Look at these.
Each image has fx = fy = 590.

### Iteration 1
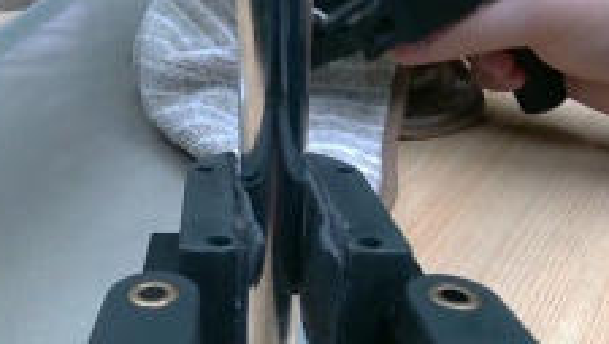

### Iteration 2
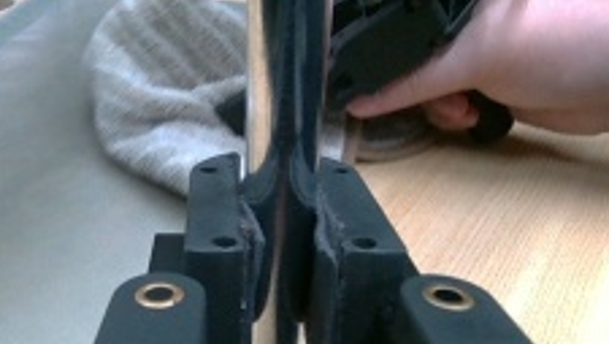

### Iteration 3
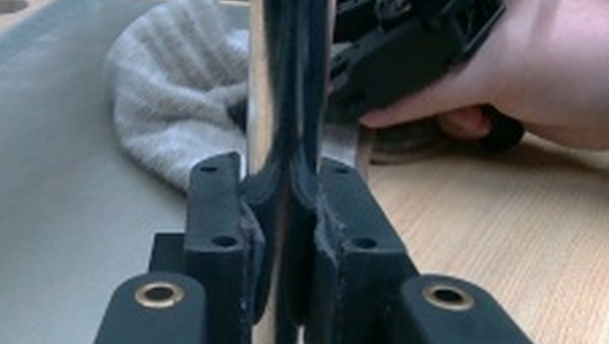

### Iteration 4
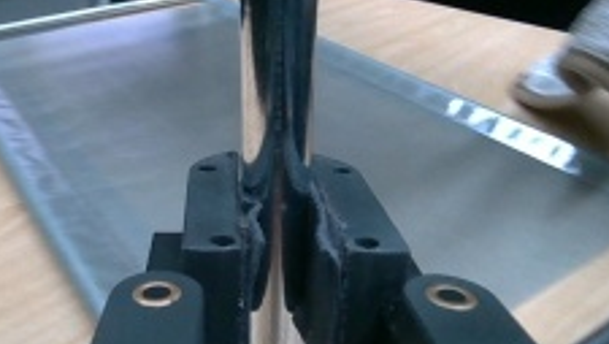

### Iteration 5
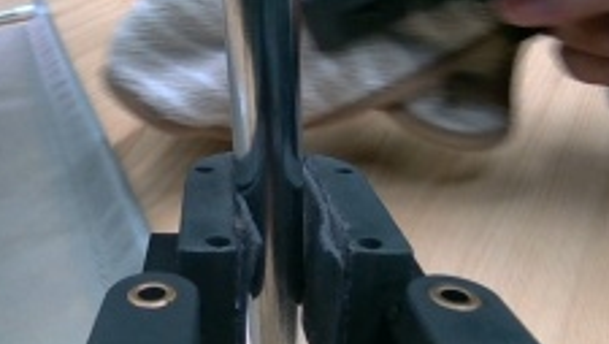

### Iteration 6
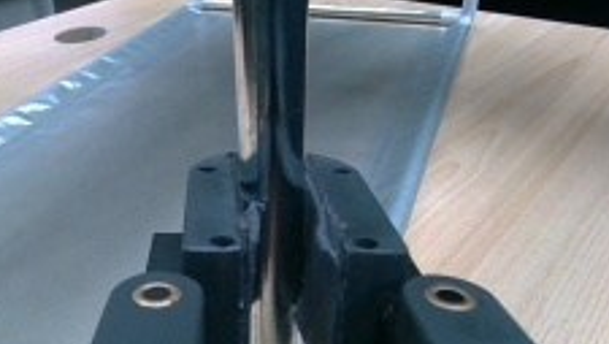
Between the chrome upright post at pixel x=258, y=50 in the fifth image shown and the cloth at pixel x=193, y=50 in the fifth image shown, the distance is 19.2 centimeters.
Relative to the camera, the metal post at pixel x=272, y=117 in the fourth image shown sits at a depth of 8.8 centimeters.
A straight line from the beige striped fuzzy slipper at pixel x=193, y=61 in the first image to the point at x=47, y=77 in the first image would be 13.5 centimeters long.
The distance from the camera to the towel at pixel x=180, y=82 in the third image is 31.6 centimeters.
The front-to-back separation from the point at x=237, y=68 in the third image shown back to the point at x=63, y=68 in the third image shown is 7.3 centimeters.
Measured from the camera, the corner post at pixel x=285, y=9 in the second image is 7.7 centimeters away.
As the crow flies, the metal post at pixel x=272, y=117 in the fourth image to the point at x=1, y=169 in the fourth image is 26.5 centimeters.
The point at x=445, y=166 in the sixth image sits 33.0 centimeters from the camera.
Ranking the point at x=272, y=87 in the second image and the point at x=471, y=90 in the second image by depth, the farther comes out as the point at x=471, y=90 in the second image.
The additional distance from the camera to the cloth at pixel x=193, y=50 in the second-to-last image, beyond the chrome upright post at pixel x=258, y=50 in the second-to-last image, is 18.3 centimeters.
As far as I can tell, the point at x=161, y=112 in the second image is 29.3 centimeters from the camera.
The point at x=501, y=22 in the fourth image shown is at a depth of 55.6 centimeters.
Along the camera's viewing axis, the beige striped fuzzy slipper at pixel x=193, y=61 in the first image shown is 29.7 centimeters out.
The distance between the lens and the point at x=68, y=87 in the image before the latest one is 37.0 centimeters.
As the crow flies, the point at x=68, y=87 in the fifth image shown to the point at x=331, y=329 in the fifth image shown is 33.7 centimeters.
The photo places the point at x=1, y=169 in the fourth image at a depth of 30.0 centimeters.
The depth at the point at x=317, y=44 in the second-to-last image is 23.2 centimeters.
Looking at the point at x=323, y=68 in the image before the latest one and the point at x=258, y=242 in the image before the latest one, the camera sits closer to the point at x=258, y=242 in the image before the latest one.
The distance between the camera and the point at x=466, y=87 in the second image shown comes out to 28.5 centimeters.
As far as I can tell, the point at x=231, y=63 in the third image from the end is 44.8 centimeters from the camera.
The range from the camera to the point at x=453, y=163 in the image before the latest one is 30.3 centimeters.
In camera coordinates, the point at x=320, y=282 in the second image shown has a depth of 8.7 centimeters.
